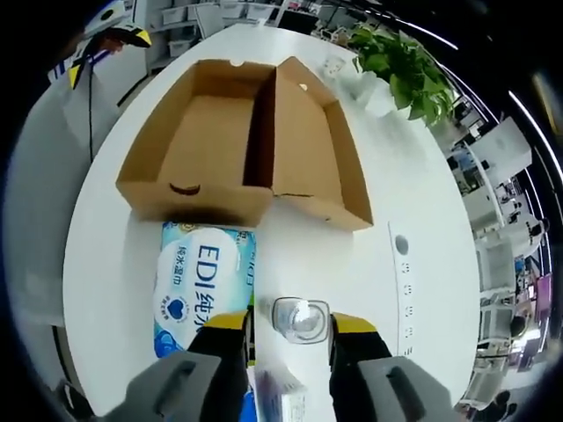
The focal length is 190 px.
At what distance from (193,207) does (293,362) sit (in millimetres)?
216

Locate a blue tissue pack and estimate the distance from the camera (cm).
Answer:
(204,286), 13.4 cm

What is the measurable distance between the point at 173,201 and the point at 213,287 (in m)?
0.089

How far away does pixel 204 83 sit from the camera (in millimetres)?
255

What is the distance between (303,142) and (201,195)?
0.153 m

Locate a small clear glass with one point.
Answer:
(300,319)

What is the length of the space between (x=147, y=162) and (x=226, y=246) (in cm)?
14.9

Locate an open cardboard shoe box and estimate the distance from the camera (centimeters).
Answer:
[242, 145], 26.8 centimeters

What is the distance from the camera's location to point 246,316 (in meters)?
0.093

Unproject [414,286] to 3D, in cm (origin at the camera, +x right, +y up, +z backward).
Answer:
(24.5, -11.7, -29.1)

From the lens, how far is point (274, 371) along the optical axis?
0.581 ft

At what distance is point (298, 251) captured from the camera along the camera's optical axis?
24.2 centimetres

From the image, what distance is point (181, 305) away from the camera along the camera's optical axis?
0.396ft

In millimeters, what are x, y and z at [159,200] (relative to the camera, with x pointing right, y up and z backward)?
(-126, 25, -147)

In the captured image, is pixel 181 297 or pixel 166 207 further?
pixel 166 207

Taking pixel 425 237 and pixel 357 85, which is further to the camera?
pixel 357 85

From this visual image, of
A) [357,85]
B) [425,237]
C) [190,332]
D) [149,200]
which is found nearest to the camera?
[190,332]

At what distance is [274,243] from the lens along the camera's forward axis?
23.6cm

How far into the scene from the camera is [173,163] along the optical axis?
0.724ft

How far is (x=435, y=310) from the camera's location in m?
0.295
